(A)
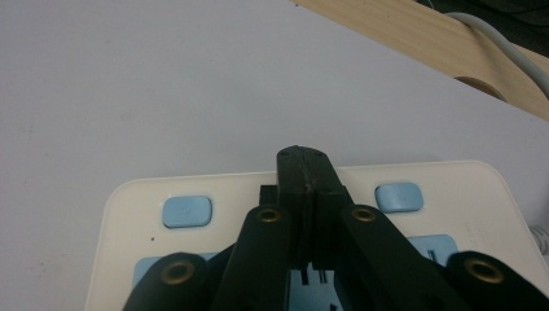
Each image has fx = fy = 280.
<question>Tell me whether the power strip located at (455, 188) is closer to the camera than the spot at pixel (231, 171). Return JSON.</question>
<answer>{"result": true}</answer>
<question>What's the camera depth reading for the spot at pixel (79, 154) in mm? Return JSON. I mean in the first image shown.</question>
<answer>{"result_mm": 148}</answer>
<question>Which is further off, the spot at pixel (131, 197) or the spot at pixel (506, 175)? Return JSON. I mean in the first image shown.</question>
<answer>{"result": "spot at pixel (506, 175)"}</answer>
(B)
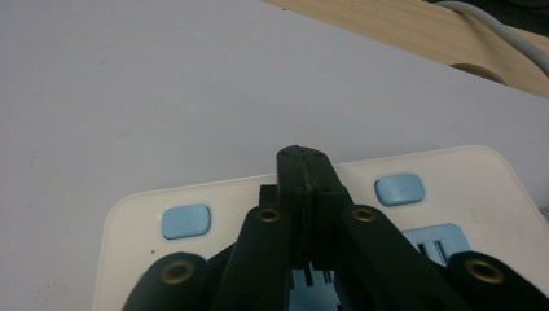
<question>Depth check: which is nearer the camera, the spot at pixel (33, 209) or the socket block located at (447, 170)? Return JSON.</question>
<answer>{"result": "socket block located at (447, 170)"}</answer>
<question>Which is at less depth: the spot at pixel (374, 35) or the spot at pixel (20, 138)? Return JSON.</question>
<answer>{"result": "spot at pixel (20, 138)"}</answer>
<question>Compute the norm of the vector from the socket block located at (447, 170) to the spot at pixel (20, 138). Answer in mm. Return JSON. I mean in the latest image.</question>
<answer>{"result_mm": 224}</answer>
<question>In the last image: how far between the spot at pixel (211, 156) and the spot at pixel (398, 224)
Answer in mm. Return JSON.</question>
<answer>{"result_mm": 98}</answer>
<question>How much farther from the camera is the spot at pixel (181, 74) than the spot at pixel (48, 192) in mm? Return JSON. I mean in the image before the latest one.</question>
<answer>{"result_mm": 39}</answer>
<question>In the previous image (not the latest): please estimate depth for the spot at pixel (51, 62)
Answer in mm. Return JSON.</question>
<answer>{"result_mm": 176}</answer>
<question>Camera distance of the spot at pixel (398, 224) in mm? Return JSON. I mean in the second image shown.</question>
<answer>{"result_mm": 104}</answer>
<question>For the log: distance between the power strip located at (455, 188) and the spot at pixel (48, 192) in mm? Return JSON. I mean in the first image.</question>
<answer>{"result_mm": 188}</answer>
